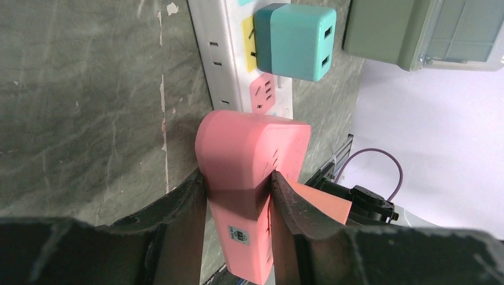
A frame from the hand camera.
(1) State the distance between the gripper fingertips and the long white power strip at column 249, row 91.
Solution: ~64 millimetres.
(2) lateral offset of the pink socket block at column 249, row 143 from the gripper fingers?
Solution: Right 5 millimetres.
